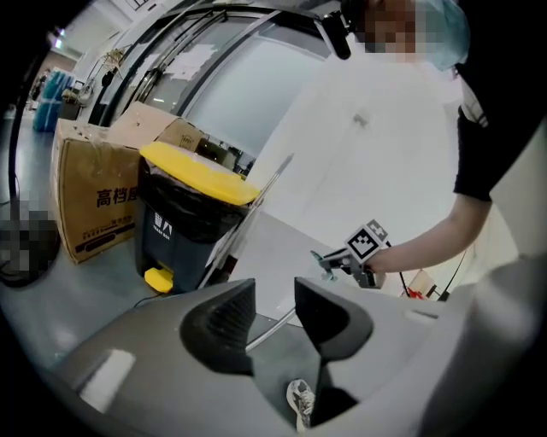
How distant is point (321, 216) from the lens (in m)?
0.68

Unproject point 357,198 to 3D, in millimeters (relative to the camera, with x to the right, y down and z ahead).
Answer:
(468, -105, 652)

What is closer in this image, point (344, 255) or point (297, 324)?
point (344, 255)

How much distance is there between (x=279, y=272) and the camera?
51.7 centimetres

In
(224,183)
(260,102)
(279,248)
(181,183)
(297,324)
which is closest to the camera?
(181,183)

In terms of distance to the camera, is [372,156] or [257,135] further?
[257,135]

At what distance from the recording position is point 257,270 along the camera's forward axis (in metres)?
0.52

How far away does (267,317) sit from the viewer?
58.2 centimetres

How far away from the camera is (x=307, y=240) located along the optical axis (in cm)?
47.9

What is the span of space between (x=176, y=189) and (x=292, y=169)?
522 millimetres

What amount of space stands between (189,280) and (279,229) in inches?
14.71

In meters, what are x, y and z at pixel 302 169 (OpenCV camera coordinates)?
(0.139, -0.242, 0.625)

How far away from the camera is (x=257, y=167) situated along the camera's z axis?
1.986 feet

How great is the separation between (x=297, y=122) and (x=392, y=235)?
3.061ft

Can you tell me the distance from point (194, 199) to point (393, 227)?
1.08 meters

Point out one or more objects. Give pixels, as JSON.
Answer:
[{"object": "cardboard box", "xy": [93, 200]}, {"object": "metal handle", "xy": [269, 331]}]

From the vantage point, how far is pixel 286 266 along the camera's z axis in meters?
0.51

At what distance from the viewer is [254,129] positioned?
88.1 cm
